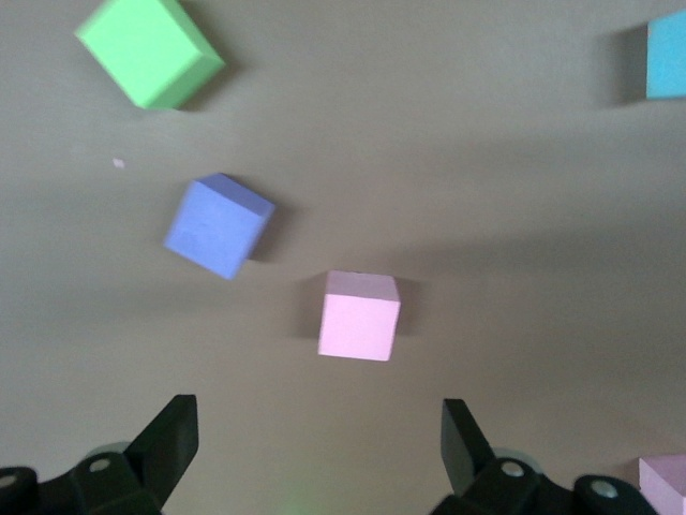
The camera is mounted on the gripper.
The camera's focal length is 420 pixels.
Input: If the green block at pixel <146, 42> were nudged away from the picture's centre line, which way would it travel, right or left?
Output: left
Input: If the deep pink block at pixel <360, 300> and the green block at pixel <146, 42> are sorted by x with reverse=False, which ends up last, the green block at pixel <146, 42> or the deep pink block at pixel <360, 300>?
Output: the deep pink block
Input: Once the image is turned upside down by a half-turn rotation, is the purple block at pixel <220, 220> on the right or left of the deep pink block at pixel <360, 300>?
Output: right
